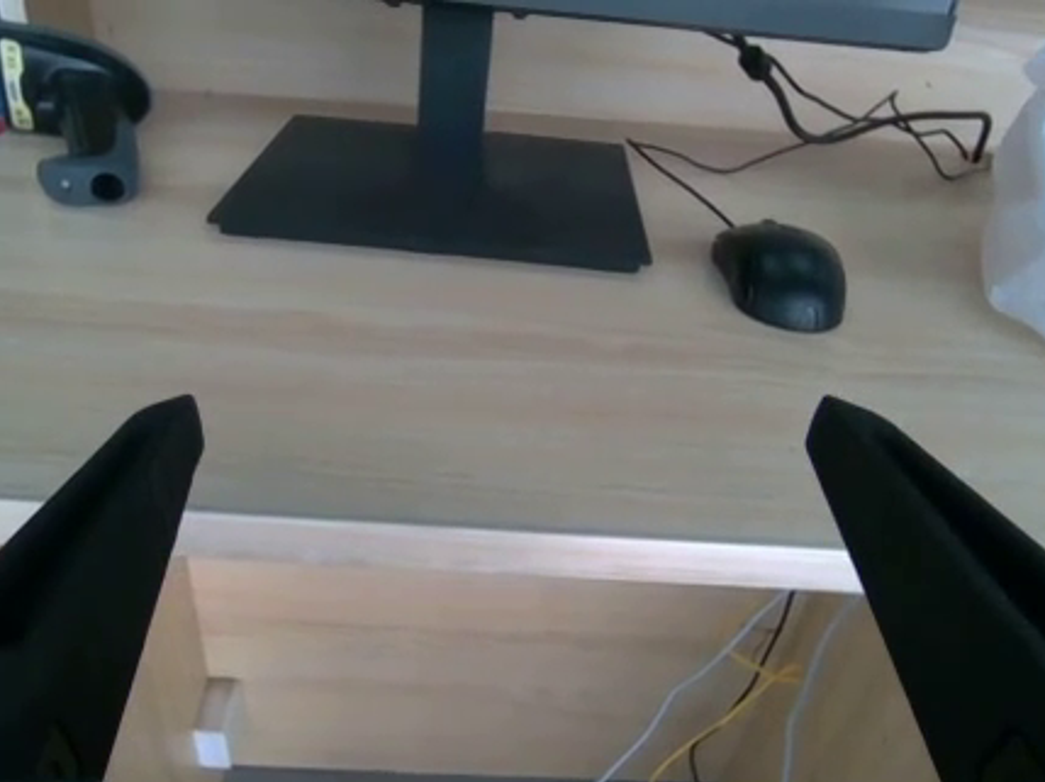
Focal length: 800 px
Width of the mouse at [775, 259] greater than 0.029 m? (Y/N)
Y

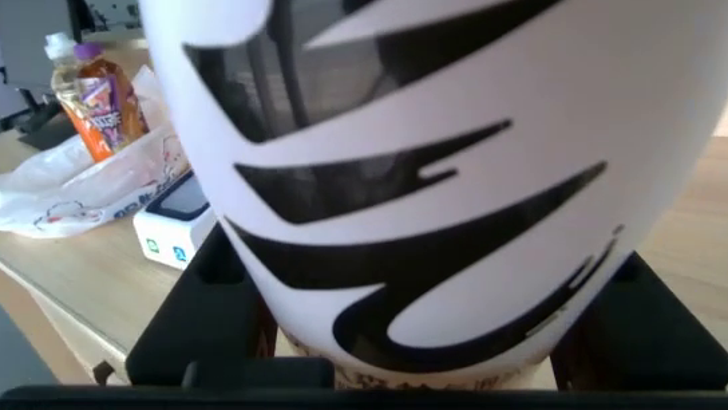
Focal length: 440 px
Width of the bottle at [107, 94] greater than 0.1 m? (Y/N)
N

